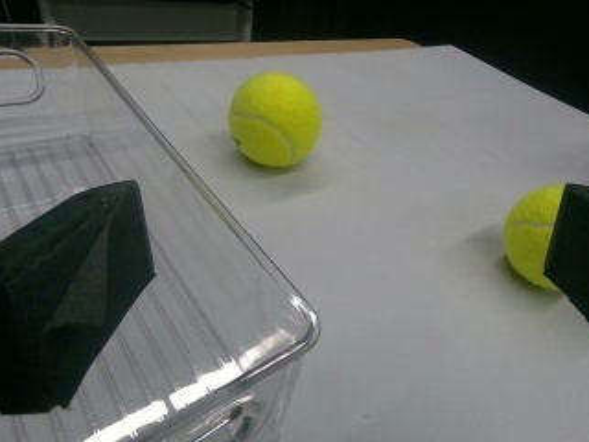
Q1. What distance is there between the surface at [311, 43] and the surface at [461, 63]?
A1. 0.251 meters.

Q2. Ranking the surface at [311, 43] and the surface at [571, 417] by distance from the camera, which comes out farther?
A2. The surface at [311, 43].

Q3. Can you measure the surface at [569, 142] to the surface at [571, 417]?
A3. 0.385 meters.

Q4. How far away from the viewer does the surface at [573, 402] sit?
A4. 0.189 meters.

